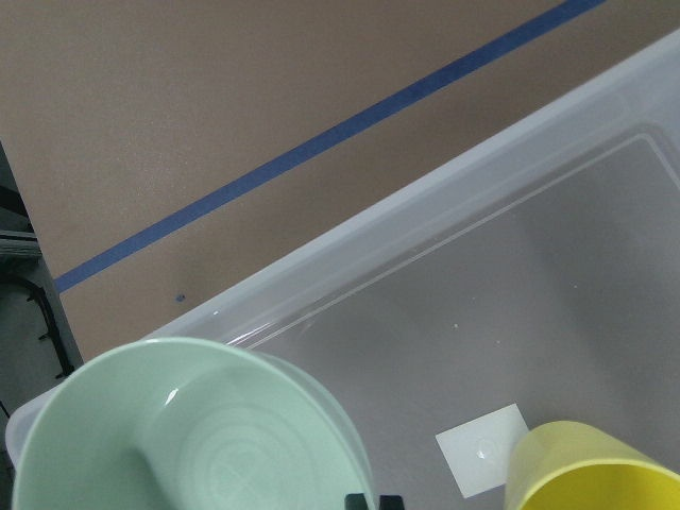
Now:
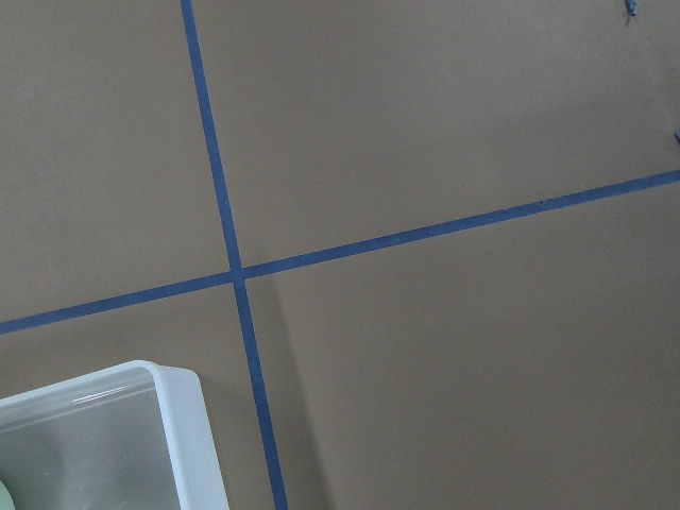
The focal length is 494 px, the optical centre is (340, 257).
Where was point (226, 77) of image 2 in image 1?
out of view
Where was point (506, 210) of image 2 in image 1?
out of view
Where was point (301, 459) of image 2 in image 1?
out of view
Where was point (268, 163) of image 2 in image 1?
out of view
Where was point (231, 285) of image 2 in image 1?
out of view
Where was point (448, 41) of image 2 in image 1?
out of view
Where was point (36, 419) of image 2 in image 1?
[412, 254]
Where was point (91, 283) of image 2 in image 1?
[431, 40]
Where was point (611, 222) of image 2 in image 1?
out of view
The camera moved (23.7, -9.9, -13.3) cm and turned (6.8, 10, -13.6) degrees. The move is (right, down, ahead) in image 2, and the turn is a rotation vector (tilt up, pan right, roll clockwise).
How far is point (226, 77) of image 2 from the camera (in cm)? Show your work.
Same point in image 1: out of view, so can't triangulate
Estimated depth ≈ 45.4 cm
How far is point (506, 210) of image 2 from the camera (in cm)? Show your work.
Same point in image 1: out of view, so can't triangulate
Estimated depth ≈ 42.5 cm
